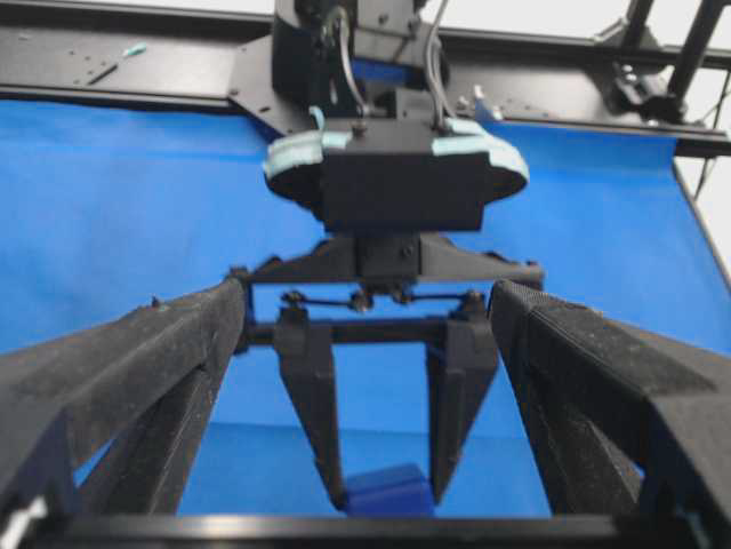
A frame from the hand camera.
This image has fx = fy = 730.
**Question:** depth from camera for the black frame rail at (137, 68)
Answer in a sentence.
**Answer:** In camera coordinates, the black frame rail at (137, 68) has a depth of 71.9 cm.

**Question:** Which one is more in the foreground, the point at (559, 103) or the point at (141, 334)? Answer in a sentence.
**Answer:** In the depth comparison of the point at (559, 103) and the point at (141, 334), the closer one is the point at (141, 334).

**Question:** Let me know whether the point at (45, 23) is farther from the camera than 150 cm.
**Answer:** no

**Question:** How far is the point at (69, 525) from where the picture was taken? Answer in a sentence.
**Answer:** The point at (69, 525) has a depth from the camera of 9.0 cm.

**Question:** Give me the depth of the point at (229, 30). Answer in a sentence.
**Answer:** The picture puts the point at (229, 30) at a depth of 77.6 cm.

